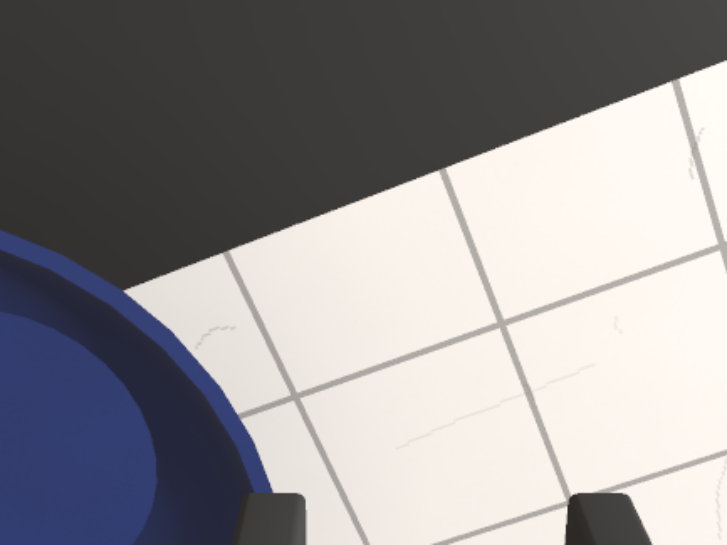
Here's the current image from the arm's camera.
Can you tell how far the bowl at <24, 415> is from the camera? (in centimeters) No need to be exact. 18
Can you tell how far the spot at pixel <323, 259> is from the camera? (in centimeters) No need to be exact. 17
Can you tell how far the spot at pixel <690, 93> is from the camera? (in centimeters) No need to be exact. 16
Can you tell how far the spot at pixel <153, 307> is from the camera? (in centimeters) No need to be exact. 18
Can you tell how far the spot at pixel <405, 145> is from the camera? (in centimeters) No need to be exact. 16
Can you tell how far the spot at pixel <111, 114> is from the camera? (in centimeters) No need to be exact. 16
